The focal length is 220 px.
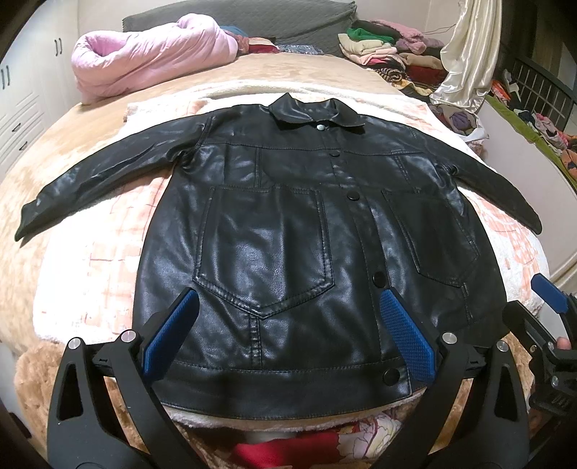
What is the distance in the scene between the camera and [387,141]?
0.398 metres

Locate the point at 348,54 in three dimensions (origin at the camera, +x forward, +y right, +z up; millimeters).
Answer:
(1409, 514, 1505)

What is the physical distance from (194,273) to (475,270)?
0.345 metres

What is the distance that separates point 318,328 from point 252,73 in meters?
0.936

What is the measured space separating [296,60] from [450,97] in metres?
1.312

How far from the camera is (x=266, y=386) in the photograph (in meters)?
0.141

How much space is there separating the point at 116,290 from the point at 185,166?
200mm

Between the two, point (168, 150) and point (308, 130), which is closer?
point (168, 150)

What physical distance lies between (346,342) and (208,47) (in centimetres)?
120.5

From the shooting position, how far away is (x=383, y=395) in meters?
0.137

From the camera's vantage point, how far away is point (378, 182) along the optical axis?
12.19 inches

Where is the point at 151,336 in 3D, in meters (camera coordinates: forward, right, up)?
(0.067, -0.054, -0.042)

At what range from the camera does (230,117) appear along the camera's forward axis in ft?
1.216

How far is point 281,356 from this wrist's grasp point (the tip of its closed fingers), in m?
0.074

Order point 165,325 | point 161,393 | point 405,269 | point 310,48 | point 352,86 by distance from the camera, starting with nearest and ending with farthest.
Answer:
1. point 165,325
2. point 161,393
3. point 405,269
4. point 352,86
5. point 310,48

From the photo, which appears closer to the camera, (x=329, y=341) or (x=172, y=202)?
(x=329, y=341)

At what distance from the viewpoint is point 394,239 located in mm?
245

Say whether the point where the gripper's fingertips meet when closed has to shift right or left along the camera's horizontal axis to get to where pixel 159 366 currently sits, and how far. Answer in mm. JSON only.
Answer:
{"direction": "left", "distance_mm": 49}

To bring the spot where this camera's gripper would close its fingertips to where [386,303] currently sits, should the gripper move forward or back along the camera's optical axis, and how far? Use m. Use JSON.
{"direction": "back", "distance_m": 0.024}

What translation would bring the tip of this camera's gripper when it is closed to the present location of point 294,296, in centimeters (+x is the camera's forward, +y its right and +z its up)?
(6.3, 0.6, -2.5)

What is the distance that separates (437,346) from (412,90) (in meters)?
1.925

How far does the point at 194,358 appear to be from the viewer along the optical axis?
148 mm

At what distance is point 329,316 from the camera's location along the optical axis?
0.184 meters

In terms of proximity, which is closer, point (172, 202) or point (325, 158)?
point (172, 202)

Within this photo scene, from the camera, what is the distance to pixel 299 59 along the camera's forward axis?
3.615 feet

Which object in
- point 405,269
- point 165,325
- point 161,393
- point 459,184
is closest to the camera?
point 165,325

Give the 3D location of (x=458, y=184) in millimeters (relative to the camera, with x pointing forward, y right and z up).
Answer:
(341, 339, 90)
